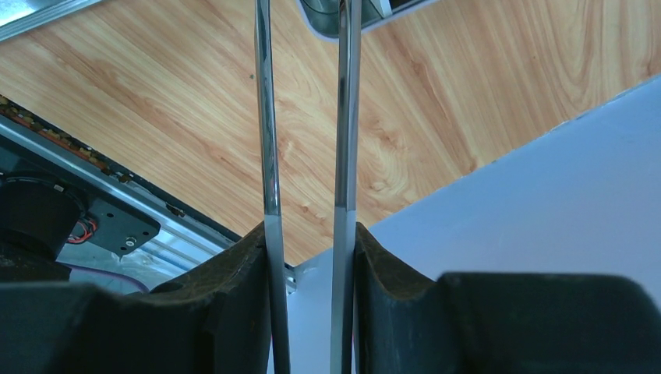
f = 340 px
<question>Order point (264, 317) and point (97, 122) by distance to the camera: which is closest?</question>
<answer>point (264, 317)</answer>
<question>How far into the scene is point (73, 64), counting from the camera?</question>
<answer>23.7 cm</answer>
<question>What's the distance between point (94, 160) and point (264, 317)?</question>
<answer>29.2 cm</answer>
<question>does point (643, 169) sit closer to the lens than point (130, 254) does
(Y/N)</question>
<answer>Y</answer>
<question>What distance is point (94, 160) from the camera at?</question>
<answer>31.6 cm</answer>
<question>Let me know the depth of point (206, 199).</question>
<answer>34.5 cm</answer>
